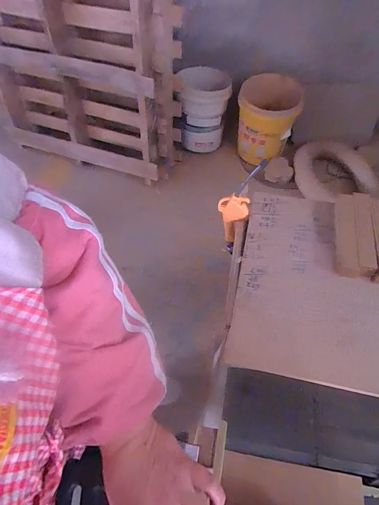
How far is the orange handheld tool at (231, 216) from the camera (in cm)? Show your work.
Edge pixels: (234, 194), (230, 253)
Real size across the line of sight ≈ 12.0 cm
Apparent size = sqrt((234 - 230)^2 + (253 - 194)^2) = 59 px
Focal length ≈ 290 px
Distance from the camera = focal length * real size / apparent size = 290 * 12.0 / 59 = 59.0 cm
